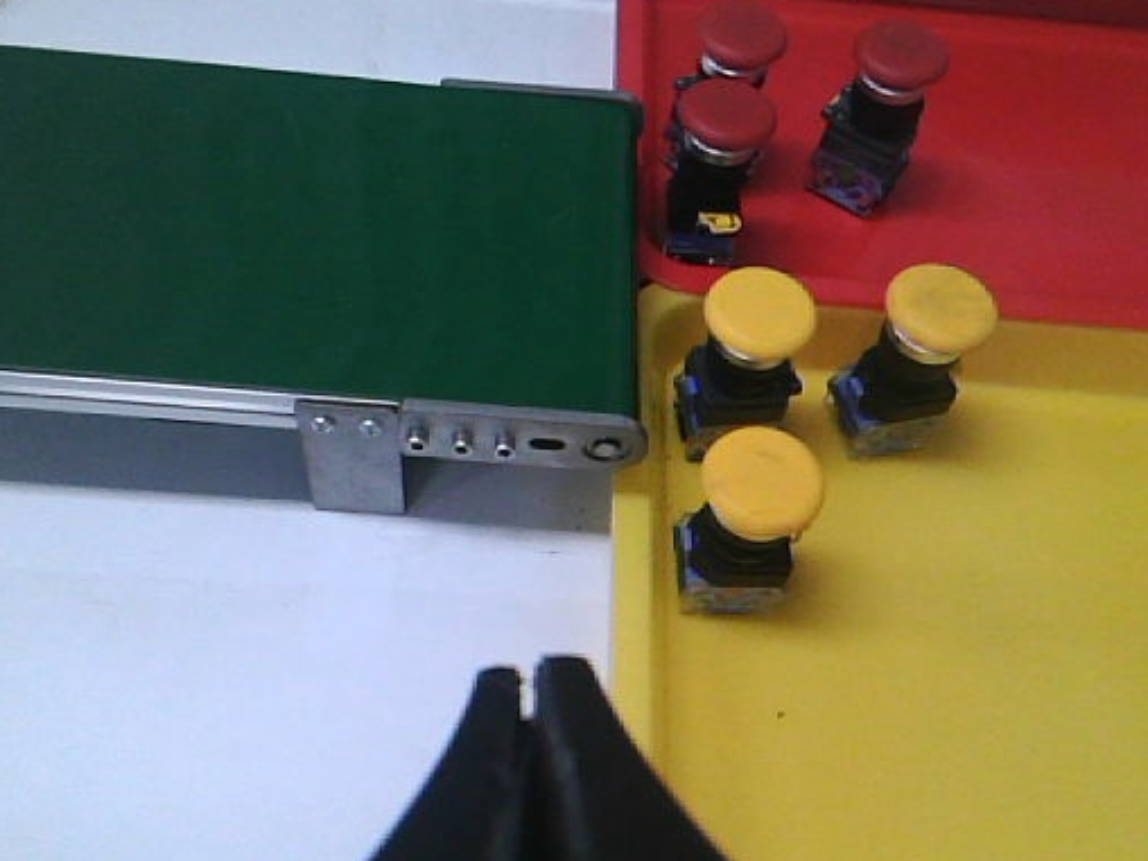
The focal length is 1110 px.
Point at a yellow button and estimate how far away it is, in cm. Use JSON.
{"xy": [762, 473], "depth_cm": 33.9}
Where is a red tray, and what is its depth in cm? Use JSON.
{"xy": [1083, 172], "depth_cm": 52.7}
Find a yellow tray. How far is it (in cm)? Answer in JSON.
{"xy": [972, 755], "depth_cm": 37.0}
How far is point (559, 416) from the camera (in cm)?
35.4
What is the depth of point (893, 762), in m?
0.37
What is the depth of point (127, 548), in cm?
39.8
